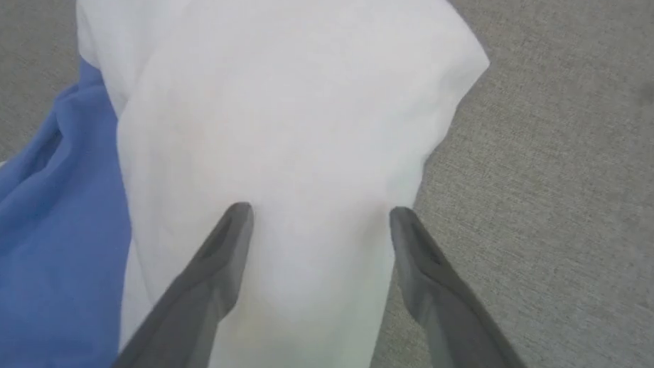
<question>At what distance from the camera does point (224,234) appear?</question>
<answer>About 9.6 cm</answer>
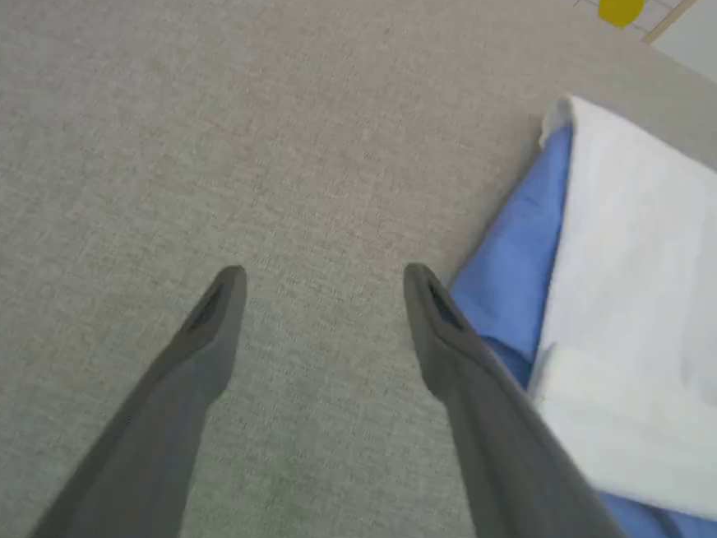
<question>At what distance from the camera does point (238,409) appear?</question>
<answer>About 14.2 cm</answer>
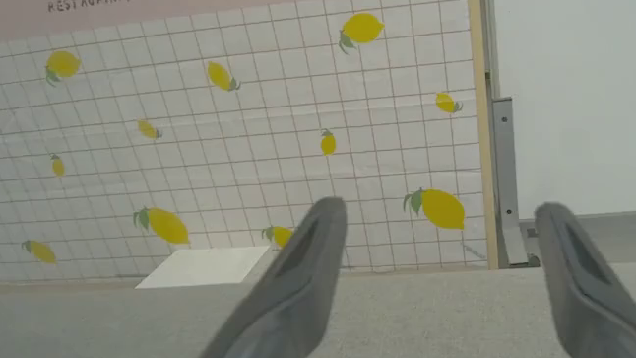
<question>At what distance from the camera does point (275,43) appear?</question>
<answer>About 90.8 cm</answer>
